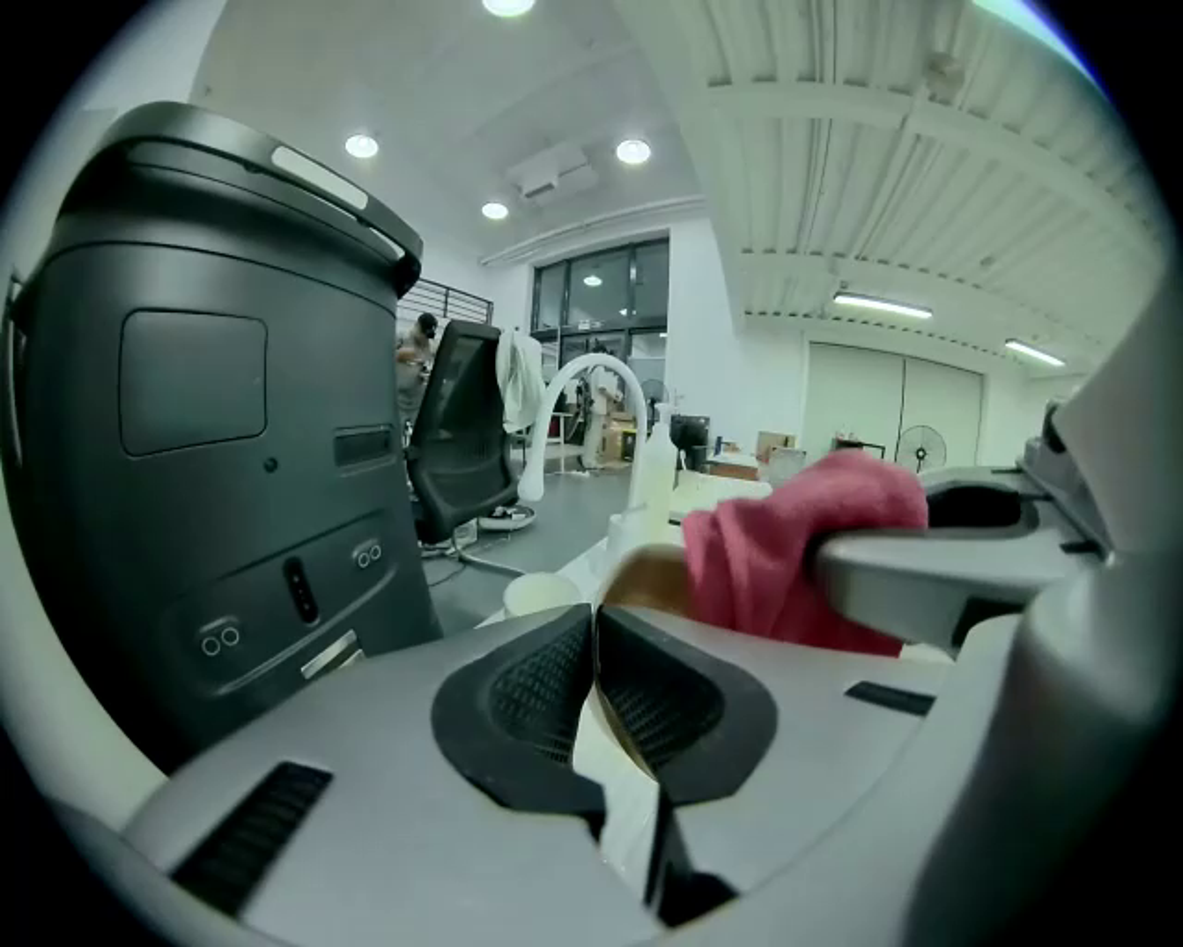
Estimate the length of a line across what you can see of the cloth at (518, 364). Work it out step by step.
True size ~ 29.3 cm
Edges: (515, 329), (525, 427)
Size in pixels = sqrt((525 - 515)**2 + (427 - 329)**2) = 99 px
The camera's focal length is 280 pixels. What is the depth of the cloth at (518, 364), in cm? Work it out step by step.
Depth = focal length * true size / size in pixels = 280 * 29.3 / 99 = 82.9 cm
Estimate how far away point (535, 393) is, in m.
0.80
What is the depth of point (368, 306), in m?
0.31
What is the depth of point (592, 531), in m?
1.97
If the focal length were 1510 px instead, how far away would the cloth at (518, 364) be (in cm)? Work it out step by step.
Depth = focal length * true size / size in pixels = 1510 * 29.3 / 99 = 446.9 cm
